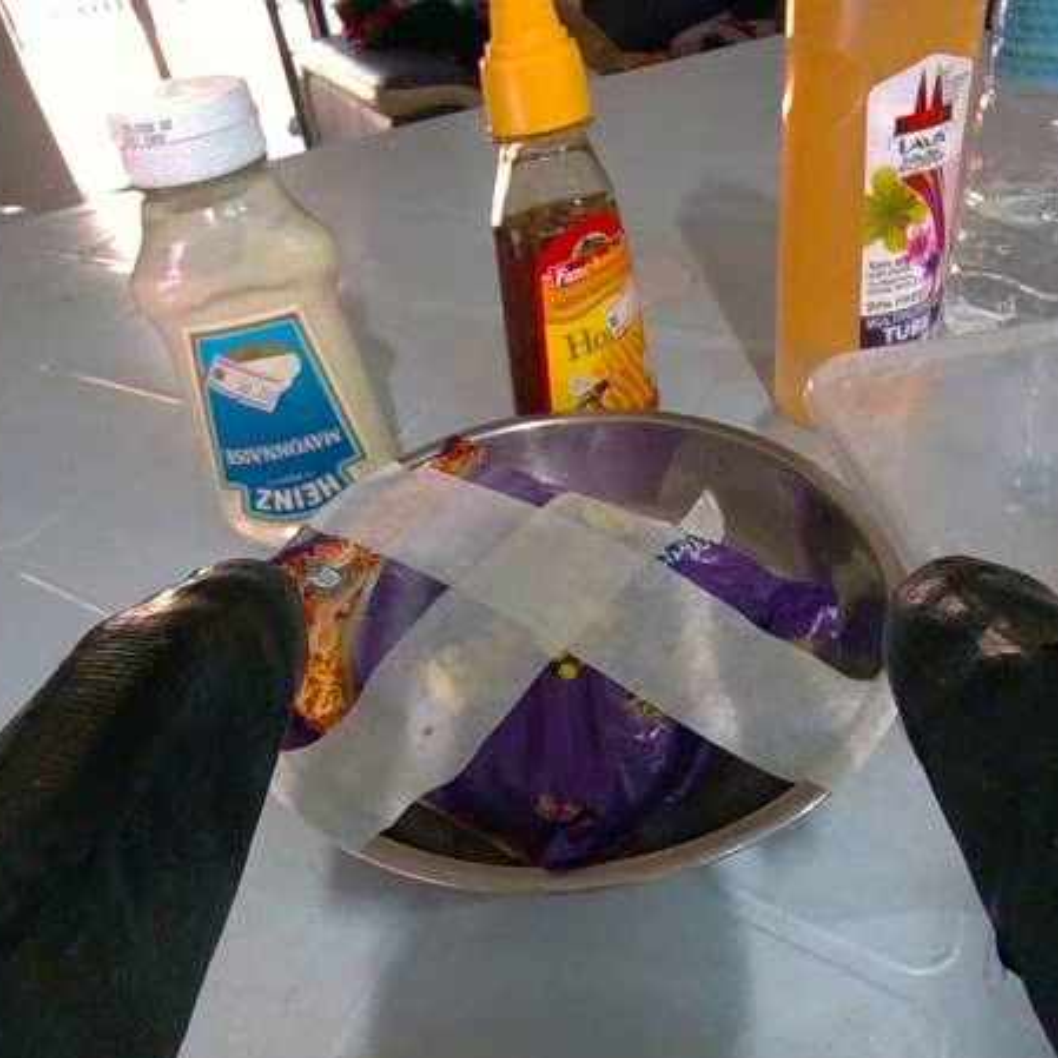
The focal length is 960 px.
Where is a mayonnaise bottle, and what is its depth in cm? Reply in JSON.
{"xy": [234, 276], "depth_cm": 27.1}
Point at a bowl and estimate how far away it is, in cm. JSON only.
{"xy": [642, 460], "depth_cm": 29.8}
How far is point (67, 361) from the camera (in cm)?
50.0
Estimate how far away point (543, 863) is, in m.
0.191
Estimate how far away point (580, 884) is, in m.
0.182
